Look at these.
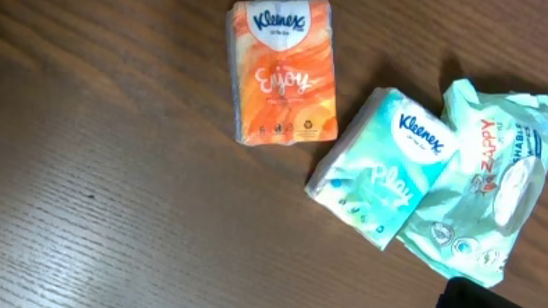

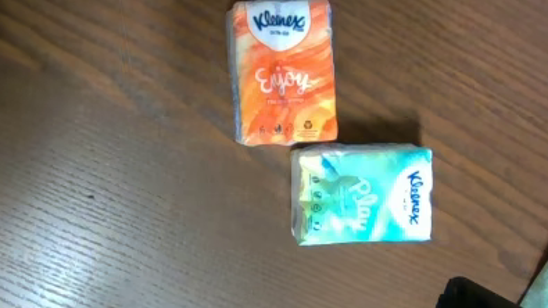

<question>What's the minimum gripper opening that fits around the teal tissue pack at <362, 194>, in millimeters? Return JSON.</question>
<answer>{"estimate_mm": 52}</answer>
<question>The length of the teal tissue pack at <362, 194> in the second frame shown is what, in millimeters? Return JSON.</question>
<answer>{"estimate_mm": 74}</answer>
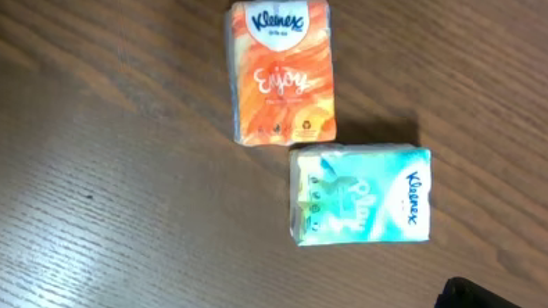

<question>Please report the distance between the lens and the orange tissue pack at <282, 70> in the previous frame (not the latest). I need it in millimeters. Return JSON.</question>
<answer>{"estimate_mm": 231}</answer>
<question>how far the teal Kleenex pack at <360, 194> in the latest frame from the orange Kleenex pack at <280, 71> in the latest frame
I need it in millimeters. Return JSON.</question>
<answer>{"estimate_mm": 77}</answer>
